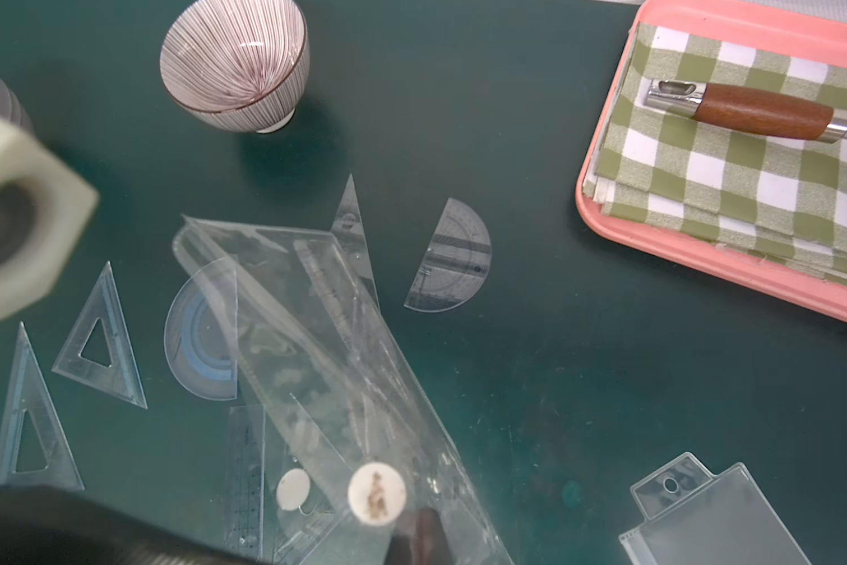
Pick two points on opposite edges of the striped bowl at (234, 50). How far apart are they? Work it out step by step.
True span ≈ 11.5 cm
Edges: (160, 61), (309, 61)
Apparent span = 309 − 160 = 149 px
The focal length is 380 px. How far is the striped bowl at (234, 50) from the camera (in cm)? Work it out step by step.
Depth = focal length × true span / apparent span = 380 × 11.5 / 149 = 29.3 cm
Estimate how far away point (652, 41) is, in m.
0.306
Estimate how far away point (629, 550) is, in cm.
22.8
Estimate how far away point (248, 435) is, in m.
0.266
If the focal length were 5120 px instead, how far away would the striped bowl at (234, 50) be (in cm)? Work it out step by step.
Depth = focal length × true span / apparent span = 5120 × 11.5 / 149 = 395.2 cm
